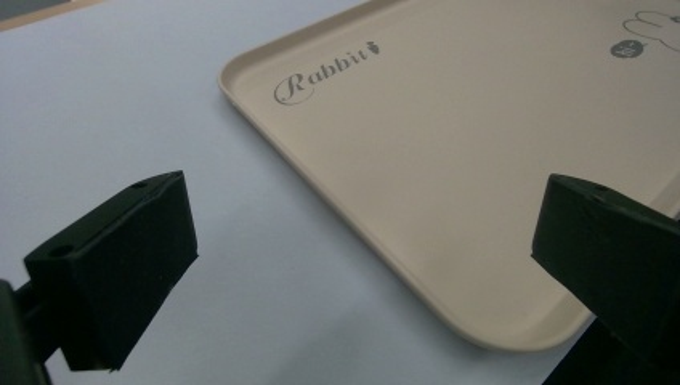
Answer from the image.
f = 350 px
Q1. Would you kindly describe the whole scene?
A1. A beige tray with rounded corners and a raised rim rests on a pale, plain surface, and part of it runs out of view on the right. It has the word "Rabbit" in decorative grey lettering near one corner and part of a simple line drawing near the upper right edge of the photo. Two dark gripper fingers reach in from the left and right, and no object is held between them.

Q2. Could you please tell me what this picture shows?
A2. The picture shows a beige tray with the word "Rabbit" printed on it, lying on a pale surface between two dark gripper fingers.

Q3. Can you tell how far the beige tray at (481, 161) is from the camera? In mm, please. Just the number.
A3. 209

